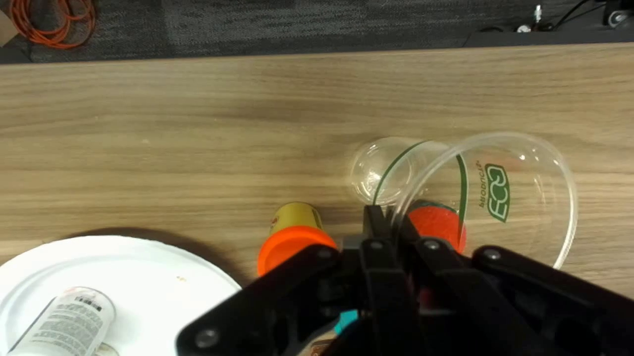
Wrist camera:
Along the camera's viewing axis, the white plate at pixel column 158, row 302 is 11.4 inches out.
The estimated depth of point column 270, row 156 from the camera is 10.0 inches.
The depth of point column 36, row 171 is 9.6 inches.
